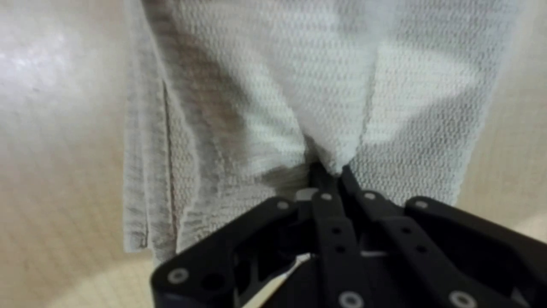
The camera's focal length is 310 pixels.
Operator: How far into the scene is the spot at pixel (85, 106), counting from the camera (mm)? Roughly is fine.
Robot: 148 millimeters
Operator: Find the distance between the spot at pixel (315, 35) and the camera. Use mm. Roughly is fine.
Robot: 135 millimeters
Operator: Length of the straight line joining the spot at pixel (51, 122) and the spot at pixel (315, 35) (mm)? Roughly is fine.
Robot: 129 millimeters
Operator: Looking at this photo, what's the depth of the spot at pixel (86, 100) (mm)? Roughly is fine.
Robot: 147 millimeters
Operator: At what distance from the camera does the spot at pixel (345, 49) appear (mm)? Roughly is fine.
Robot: 138 millimeters
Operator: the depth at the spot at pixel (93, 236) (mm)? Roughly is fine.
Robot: 172 millimeters
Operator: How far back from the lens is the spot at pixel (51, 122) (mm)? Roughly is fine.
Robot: 149 millimeters
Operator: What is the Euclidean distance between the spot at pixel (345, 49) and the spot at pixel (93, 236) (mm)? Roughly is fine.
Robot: 162 millimeters
